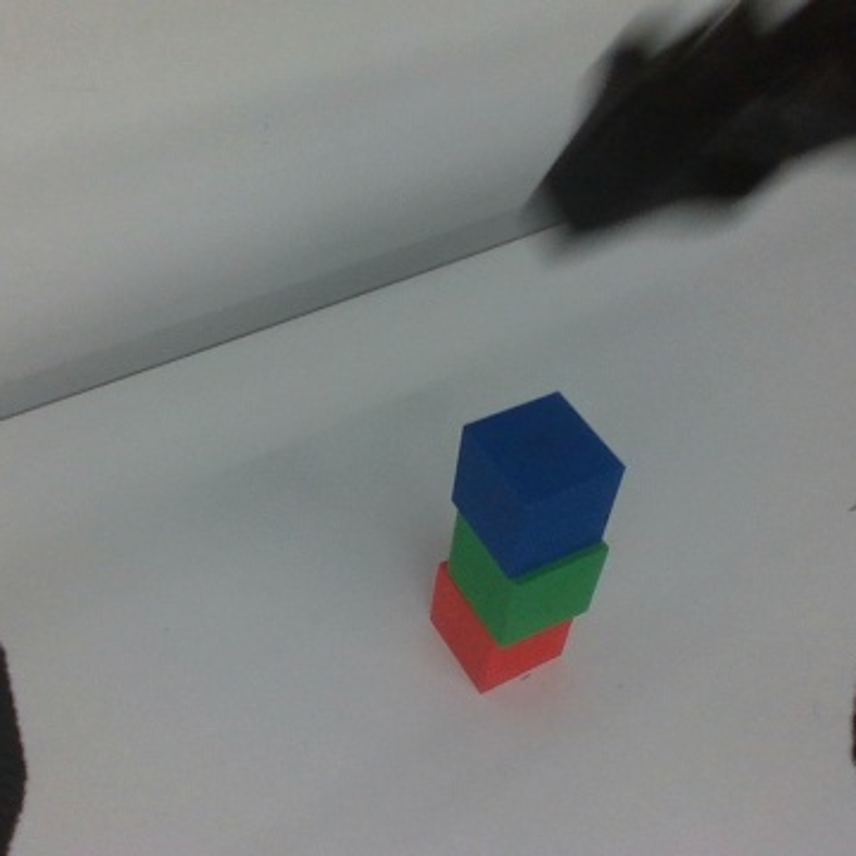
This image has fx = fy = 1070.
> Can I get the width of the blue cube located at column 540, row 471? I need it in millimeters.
About 67 millimeters.
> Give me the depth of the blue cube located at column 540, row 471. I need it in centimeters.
It's about 44.0 centimeters away.
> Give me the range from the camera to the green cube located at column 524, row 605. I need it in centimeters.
Approximately 47.4 centimeters.
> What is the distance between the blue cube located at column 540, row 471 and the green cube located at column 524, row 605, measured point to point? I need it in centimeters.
Looks like 6.9 centimeters.
